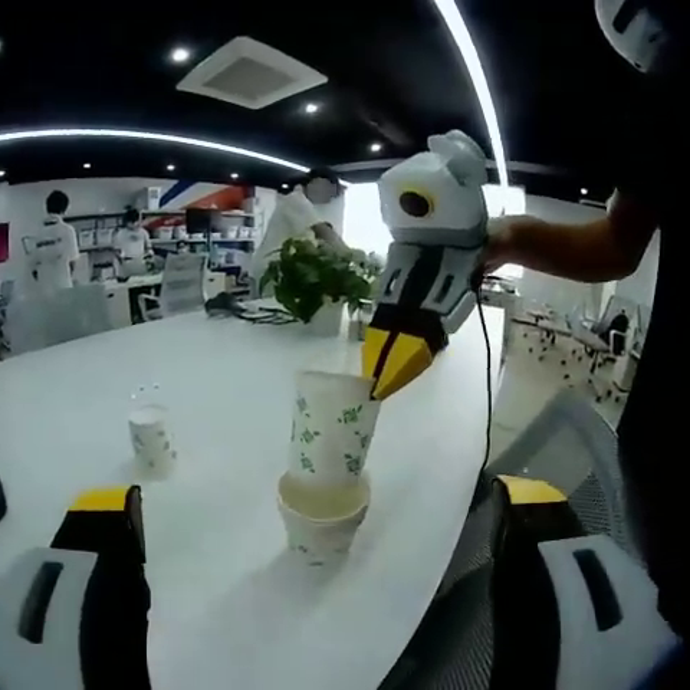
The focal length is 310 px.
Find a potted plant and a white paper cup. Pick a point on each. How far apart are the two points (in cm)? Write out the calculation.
Potted plant: pixel (315, 279), depth: about 85.9 cm
White paper cup: pixel (322, 518), depth: about 19.1 cm
Gap in the image plane: about 30.7 cm
Depth gap = 85.9 - 19.1 = 66.8 cm
Straight-line distance = sqrt(gap in the image plane^2 + depth gap^2) = sqrt(30.7^2 + 66.8^2) = 73.5 cm
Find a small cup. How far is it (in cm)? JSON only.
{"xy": [155, 453], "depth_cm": 32.6}
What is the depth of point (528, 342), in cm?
375.6
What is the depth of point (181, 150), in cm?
418.9
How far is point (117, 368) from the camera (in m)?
0.662
